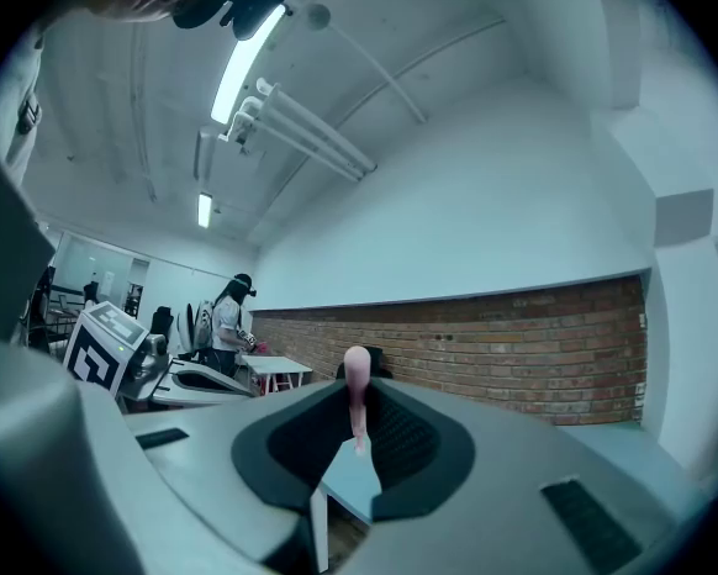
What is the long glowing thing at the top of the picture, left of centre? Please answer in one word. Light
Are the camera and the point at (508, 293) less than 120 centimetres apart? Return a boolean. true
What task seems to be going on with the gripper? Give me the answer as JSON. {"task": "holding a slender pink object between the gripper's dark jaws"}
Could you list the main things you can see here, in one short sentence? I can see a gripper holding a pink object, a brick and white wall, ceiling lights and pipes, a white table, a box with a black-and-white marker, and a person wearing a headset.
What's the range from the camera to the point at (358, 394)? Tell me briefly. 9.9 centimetres from the camera.
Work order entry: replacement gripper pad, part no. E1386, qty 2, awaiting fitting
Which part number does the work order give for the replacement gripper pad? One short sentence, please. The part number for the replacement gripper pad is E1386.
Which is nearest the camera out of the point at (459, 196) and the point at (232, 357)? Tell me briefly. The point at (459, 196) sits closer.
